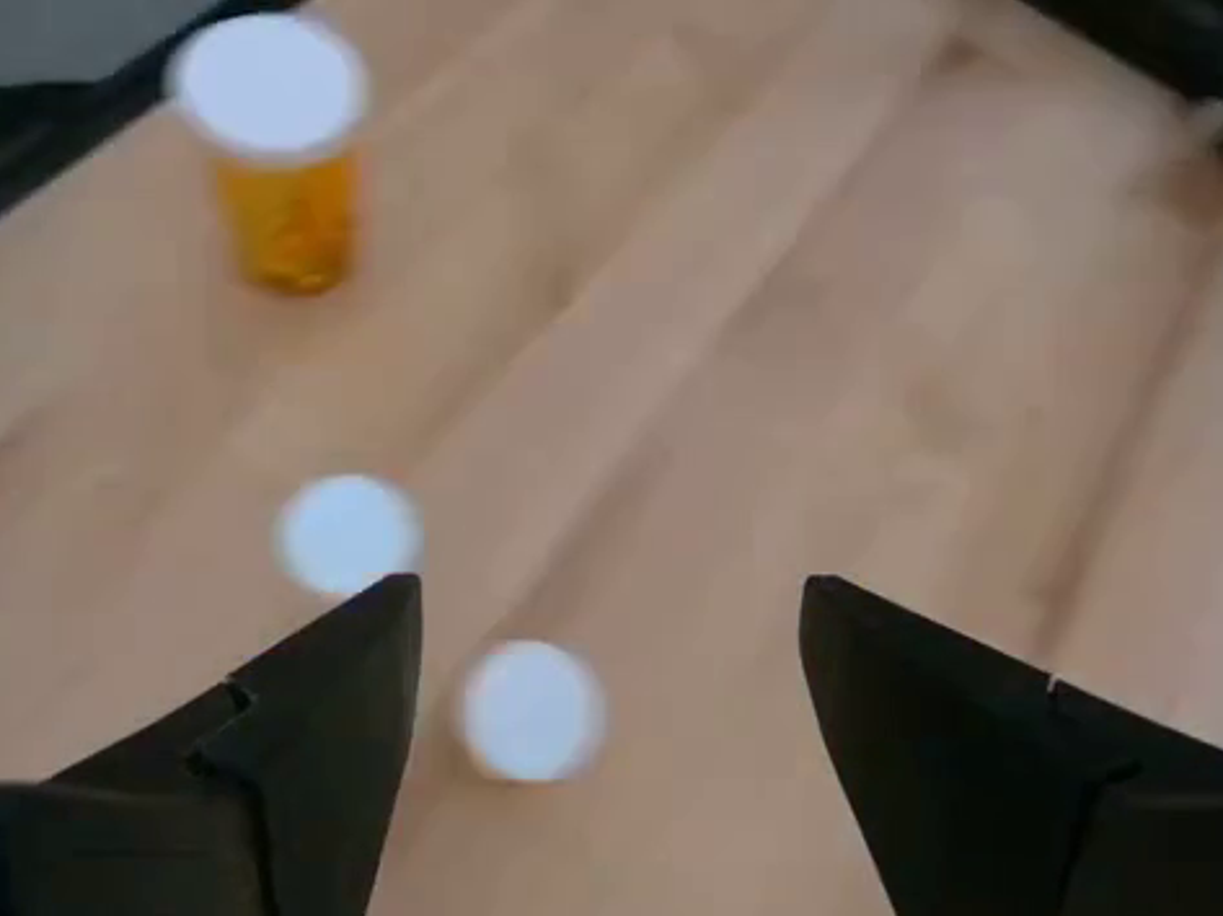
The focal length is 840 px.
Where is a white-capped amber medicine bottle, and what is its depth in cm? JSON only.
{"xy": [270, 86], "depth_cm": 20.4}
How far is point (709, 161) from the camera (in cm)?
30.3
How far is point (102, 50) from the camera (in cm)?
28.0
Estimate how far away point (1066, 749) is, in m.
0.062
